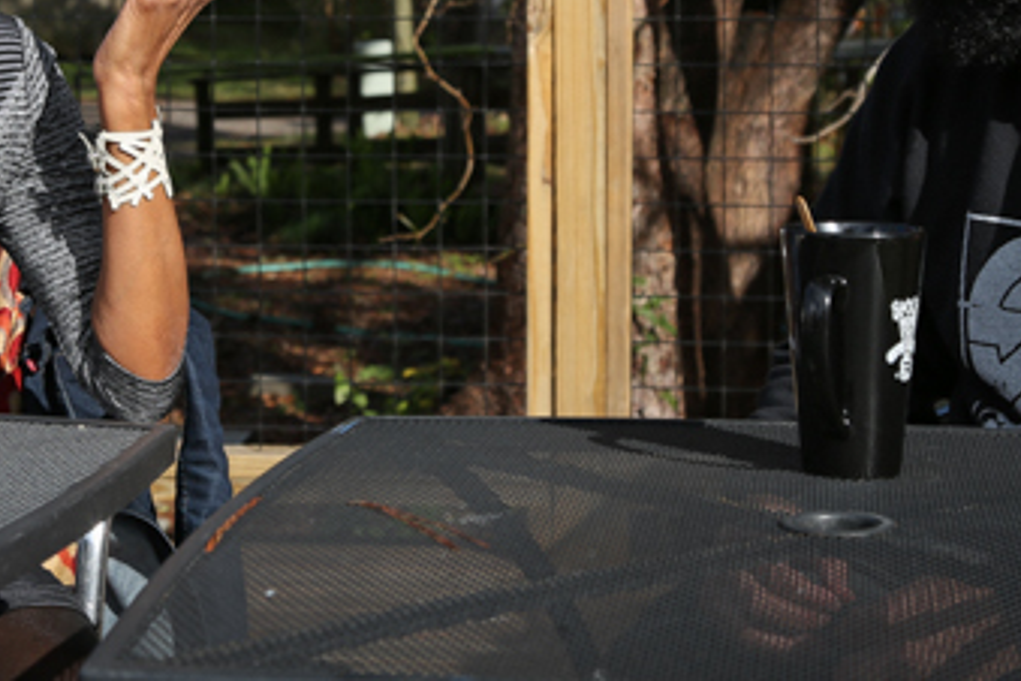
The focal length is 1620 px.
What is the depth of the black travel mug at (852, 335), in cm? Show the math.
Edge pixels: (852, 222), (852, 480)
Real size ≈ 22.5 cm
Apparent size = 480 - 222 = 258 px
Depth = focal length · real size / apparent size = 1620 · 22.5 / 258 = 141.3 cm
